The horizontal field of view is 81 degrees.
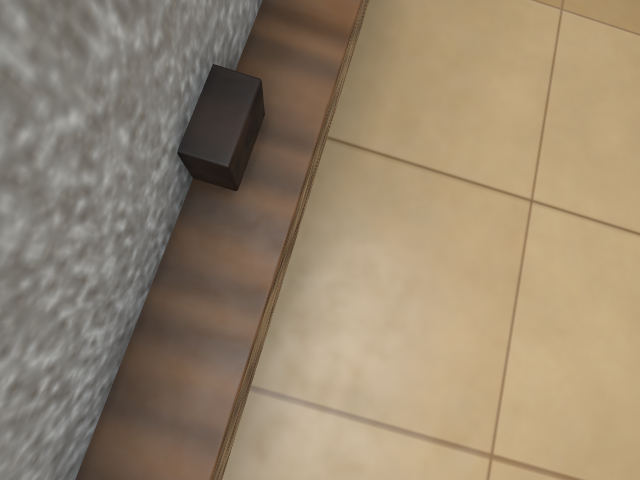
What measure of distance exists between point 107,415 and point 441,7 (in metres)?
0.789

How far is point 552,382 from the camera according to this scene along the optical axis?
560 millimetres

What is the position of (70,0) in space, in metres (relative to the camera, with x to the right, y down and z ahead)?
(-0.070, -0.067, 0.104)

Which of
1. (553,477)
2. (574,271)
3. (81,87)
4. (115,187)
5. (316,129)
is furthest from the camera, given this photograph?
(574,271)

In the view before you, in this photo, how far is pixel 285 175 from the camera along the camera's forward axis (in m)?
0.250

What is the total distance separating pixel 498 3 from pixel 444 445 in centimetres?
77.2

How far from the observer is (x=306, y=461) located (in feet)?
1.659

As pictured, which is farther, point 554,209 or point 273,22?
point 554,209

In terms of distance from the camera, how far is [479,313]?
22.52 inches

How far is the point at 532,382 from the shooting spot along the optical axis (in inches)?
21.95

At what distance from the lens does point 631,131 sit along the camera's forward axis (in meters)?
0.669

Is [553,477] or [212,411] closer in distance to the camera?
[212,411]

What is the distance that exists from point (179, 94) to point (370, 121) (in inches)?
18.86

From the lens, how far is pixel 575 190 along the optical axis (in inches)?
24.92

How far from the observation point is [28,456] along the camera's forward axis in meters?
0.150

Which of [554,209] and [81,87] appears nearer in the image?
[81,87]

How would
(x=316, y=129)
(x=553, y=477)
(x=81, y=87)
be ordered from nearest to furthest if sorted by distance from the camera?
(x=81, y=87), (x=316, y=129), (x=553, y=477)

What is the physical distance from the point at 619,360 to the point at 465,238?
0.982 feet

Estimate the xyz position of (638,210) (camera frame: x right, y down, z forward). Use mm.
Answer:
(543, -50, 636)

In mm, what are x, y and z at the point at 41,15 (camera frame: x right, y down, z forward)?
(-72, -58, 97)

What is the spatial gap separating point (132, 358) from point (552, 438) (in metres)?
0.596

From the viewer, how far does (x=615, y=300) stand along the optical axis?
0.598 meters

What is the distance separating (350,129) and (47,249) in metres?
0.544
